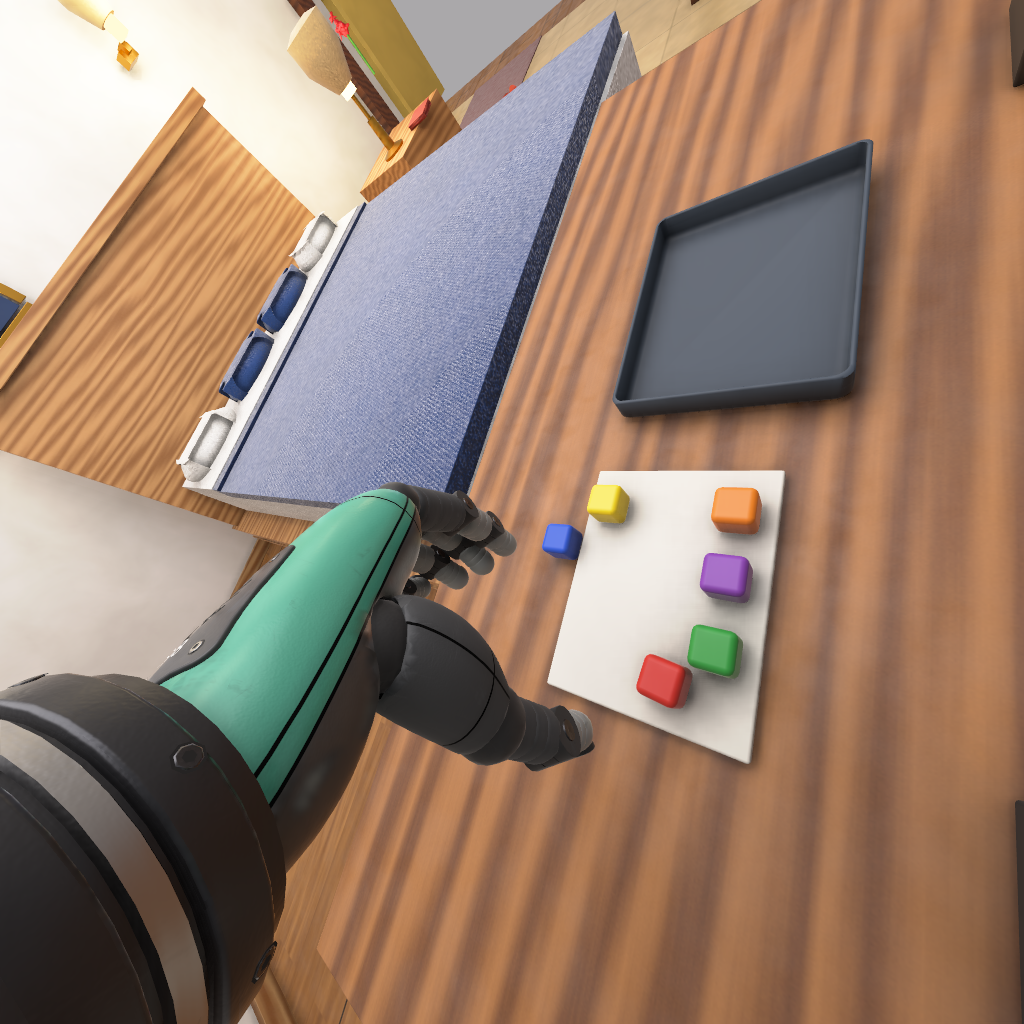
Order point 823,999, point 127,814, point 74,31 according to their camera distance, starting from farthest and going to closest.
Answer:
1. point 74,31
2. point 823,999
3. point 127,814

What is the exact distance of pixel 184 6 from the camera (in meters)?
2.168

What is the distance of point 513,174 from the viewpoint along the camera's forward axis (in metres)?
1.204

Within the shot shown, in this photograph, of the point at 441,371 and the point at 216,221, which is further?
the point at 216,221

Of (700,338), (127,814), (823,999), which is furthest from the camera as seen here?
(700,338)

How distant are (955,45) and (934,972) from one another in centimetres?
67.1

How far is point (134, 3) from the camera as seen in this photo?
2.023 metres

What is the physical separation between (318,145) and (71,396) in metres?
2.306

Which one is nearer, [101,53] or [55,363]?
[55,363]

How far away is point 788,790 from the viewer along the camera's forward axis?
9.28 inches

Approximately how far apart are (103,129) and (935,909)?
350.5 cm

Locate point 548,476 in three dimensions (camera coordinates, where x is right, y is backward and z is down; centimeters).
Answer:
(4.0, -43.5, -3.8)

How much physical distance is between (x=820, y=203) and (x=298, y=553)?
1.691 ft

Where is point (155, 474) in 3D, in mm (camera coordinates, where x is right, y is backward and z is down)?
(-1763, -1984, -185)

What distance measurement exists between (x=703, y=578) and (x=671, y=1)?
11.739 ft

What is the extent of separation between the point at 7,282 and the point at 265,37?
2143 mm

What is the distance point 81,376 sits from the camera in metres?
1.774

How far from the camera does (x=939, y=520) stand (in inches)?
9.53

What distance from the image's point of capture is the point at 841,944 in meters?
0.204

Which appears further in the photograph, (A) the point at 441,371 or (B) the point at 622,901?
(A) the point at 441,371

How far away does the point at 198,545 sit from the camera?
7.752ft

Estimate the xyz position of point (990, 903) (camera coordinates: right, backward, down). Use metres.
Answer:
(0.219, -0.184, 0.179)

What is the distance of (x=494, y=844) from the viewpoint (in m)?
0.321
